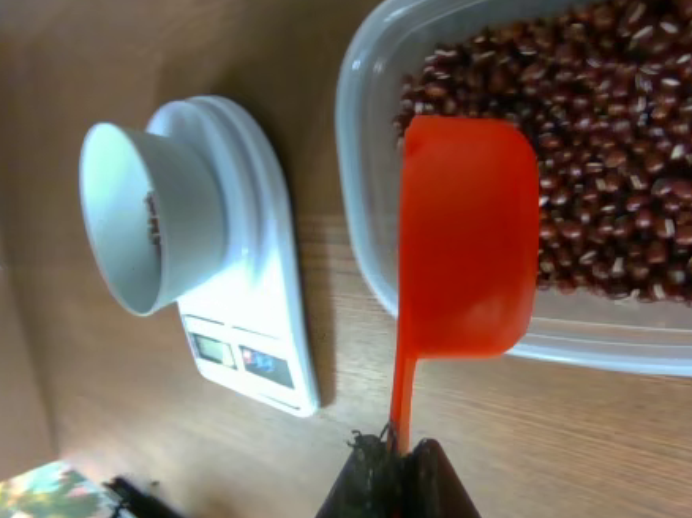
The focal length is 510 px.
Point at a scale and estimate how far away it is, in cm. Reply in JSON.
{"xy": [242, 310], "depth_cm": 36.4}
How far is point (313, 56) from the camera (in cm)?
30.0
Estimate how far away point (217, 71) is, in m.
0.369
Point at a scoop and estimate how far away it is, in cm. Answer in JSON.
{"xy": [470, 172], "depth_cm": 9.6}
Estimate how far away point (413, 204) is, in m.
0.096
